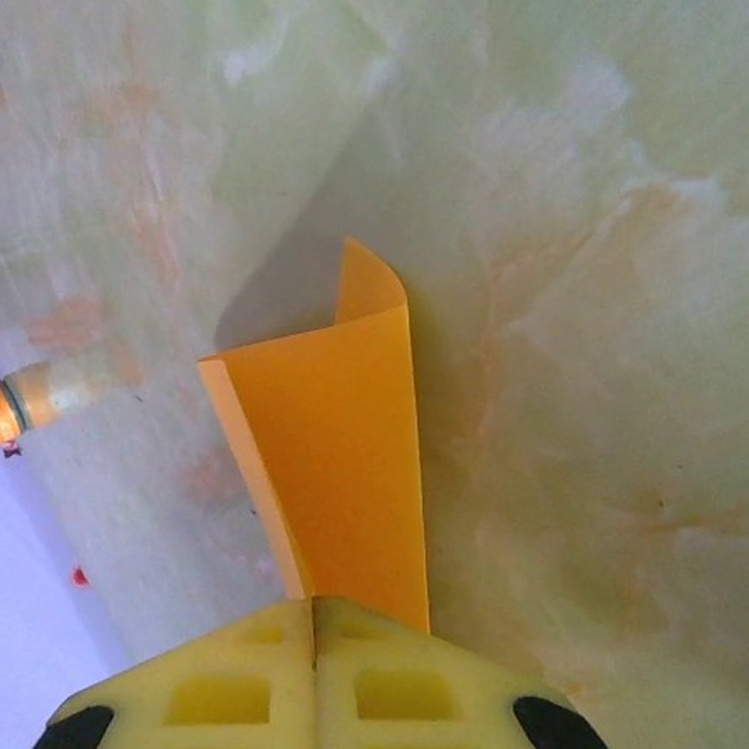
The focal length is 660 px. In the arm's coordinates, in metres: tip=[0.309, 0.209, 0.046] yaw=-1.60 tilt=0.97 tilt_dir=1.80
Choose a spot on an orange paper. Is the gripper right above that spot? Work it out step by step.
Orange paper: at (317, 404)
Going straight down, the gripper lands at: (475, 521)
Gap right in the image ≈ -0.024 m
Gap up in the image ≈ 0.018 m
Image right, in the arm's axes = (cos(yaw), sin(yaw)) = (cos(-1.60), sin(-1.60)) = (-0.029, -1.000)
Image up, in the arm's axes = (-sin(yaw), cos(yaw)) = (1.000, -0.029)
Move = gap right × image right + gap up × image up = -0.024 × (-0.029, -1.000) + 0.018 × (1.000, -0.029) = (0.019, 0.023) m
Target = tip + move = (0.309, 0.209) + (0.019, 0.023) = (0.328, 0.232) m
Distance to move = √(0.019² + 0.023²) = 0.030 m
Lined up (within 0.02 m)? 0.030 ≥ 0.02, so no
